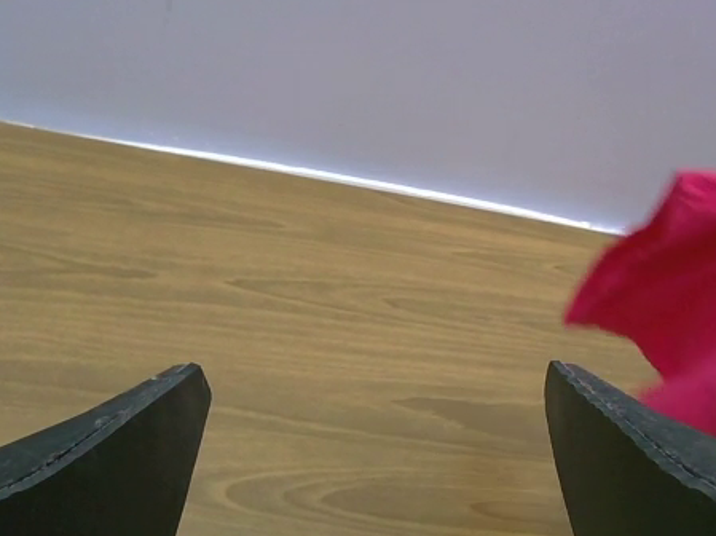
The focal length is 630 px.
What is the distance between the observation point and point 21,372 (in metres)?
0.395

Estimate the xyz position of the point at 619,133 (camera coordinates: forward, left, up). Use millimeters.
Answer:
(558, -238, 122)

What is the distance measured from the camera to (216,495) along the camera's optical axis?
36.0 cm

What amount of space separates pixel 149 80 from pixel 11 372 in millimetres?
270

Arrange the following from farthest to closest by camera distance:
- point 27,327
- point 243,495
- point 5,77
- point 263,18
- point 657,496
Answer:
point 5,77 > point 263,18 > point 27,327 > point 243,495 > point 657,496

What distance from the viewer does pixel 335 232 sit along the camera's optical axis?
1.774 feet

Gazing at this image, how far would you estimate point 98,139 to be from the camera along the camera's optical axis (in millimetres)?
567

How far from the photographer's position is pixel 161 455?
0.407ft

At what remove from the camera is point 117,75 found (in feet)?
1.775

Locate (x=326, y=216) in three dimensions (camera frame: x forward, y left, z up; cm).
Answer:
(55.4, 2.7, 4.5)

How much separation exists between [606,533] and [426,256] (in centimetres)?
44.0

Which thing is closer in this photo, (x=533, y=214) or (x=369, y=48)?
(x=369, y=48)

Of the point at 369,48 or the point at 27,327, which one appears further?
the point at 369,48

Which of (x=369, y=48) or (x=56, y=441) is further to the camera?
(x=369, y=48)

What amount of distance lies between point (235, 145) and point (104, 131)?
4.50 inches

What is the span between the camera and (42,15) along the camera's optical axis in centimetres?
50.7

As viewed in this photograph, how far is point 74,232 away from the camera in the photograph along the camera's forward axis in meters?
0.485

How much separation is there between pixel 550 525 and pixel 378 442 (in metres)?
0.123

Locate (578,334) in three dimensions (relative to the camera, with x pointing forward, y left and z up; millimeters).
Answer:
(508, -184, -55)

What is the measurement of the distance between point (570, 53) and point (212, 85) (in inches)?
11.72

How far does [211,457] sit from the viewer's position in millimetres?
377

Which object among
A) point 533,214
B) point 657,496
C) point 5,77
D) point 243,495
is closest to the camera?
point 657,496

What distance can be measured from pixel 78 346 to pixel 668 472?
40.3 centimetres
